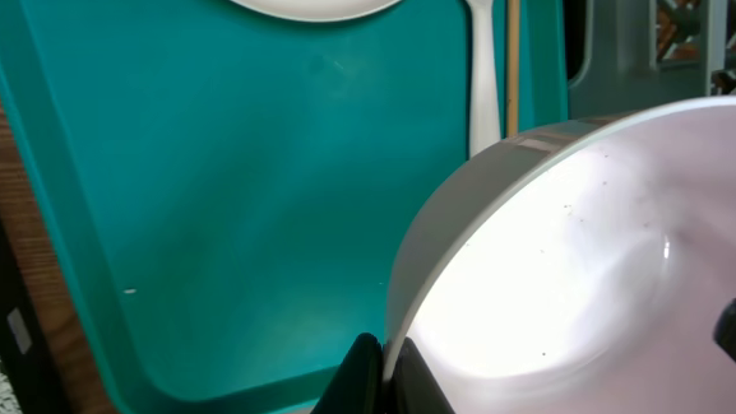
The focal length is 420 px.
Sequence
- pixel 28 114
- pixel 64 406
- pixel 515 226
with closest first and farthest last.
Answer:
pixel 515 226, pixel 28 114, pixel 64 406

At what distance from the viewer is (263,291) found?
258mm

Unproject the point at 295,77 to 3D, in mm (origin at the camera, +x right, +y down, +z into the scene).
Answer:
(-41, -74, 236)

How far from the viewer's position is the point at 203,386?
0.865ft

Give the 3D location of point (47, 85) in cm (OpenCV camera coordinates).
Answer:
(-16.1, -6.1, 21.4)

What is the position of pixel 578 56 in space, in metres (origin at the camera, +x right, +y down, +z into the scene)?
(0.127, -0.091, 0.244)

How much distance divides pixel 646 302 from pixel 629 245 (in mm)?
22

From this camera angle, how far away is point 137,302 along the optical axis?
0.244 m

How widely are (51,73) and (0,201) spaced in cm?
7.3

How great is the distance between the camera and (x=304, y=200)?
25.1cm

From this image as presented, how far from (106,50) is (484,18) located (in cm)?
20.6

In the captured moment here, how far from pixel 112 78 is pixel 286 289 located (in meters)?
0.150

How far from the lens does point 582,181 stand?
112 mm

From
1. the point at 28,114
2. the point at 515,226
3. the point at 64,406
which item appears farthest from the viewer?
the point at 64,406

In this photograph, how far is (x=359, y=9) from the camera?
0.220m

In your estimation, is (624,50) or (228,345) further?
(228,345)

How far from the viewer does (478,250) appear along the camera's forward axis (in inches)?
4.53

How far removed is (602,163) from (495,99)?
0.507ft

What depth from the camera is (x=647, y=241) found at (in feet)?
0.405

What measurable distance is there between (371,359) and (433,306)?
0.143ft

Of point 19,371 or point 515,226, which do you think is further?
point 19,371

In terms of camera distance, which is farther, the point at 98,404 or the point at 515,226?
the point at 98,404

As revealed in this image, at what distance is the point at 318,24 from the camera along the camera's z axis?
0.763 ft
